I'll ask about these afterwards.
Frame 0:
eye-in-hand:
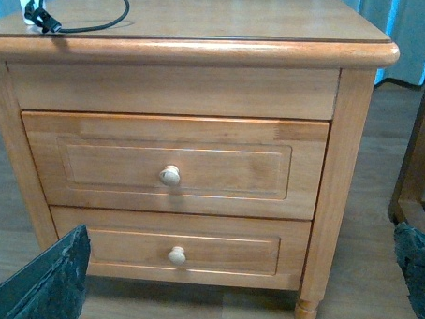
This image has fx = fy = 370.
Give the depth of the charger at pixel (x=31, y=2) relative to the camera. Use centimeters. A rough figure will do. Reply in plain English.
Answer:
The charger at pixel (x=31, y=2) lies at roughly 40 cm from the camera.
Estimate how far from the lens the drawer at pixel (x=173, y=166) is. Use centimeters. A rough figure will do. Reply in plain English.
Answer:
In camera coordinates, the drawer at pixel (x=173, y=166) has a depth of 48 cm.
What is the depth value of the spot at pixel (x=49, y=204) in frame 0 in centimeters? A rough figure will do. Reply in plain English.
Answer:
The estimated depth of the spot at pixel (x=49, y=204) in frame 0 from the camera is 54 cm.
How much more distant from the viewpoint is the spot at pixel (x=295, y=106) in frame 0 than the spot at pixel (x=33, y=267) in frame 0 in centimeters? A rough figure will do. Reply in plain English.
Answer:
The depth of the spot at pixel (x=295, y=106) in frame 0 minus the depth of the spot at pixel (x=33, y=267) in frame 0 comes out to 34 cm.
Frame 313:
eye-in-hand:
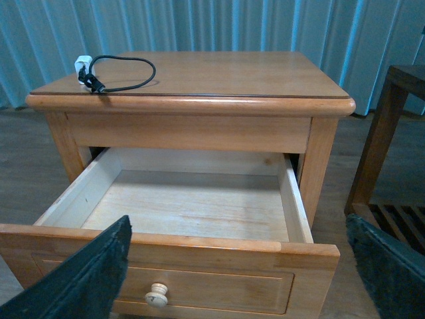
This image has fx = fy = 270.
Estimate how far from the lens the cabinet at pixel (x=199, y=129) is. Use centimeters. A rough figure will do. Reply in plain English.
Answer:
The z-distance from the camera to the cabinet at pixel (x=199, y=129) is 40 cm.
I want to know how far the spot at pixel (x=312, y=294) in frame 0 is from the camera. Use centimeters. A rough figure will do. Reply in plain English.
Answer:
The spot at pixel (x=312, y=294) in frame 0 has a depth from the camera of 59 cm.
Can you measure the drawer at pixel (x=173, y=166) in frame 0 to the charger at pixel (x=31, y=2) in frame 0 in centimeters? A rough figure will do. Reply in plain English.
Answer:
Going straight from the drawer at pixel (x=173, y=166) in frame 0 to the charger at pixel (x=31, y=2) in frame 0 covers 25 cm.
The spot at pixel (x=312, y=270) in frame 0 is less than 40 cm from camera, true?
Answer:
no
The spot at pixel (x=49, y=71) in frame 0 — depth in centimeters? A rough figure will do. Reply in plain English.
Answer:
Along the camera's viewing axis, the spot at pixel (x=49, y=71) in frame 0 is 42 cm out.
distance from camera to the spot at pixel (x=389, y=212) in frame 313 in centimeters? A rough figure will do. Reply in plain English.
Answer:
The distance between the lens and the spot at pixel (x=389, y=212) in frame 313 is 85 cm.
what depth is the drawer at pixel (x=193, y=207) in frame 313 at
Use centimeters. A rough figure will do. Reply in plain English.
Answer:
The distance from the camera to the drawer at pixel (x=193, y=207) in frame 313 is 46 cm.
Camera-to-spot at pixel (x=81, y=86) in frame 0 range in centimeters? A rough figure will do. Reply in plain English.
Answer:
Measured from the camera, the spot at pixel (x=81, y=86) in frame 0 is 43 cm away.
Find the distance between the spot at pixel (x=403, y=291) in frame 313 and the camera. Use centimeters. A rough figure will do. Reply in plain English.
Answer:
The camera is separated from the spot at pixel (x=403, y=291) in frame 313 by 7 cm.
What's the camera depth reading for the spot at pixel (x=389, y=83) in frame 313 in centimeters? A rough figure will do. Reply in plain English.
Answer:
From the lens, the spot at pixel (x=389, y=83) in frame 313 is about 66 cm away.
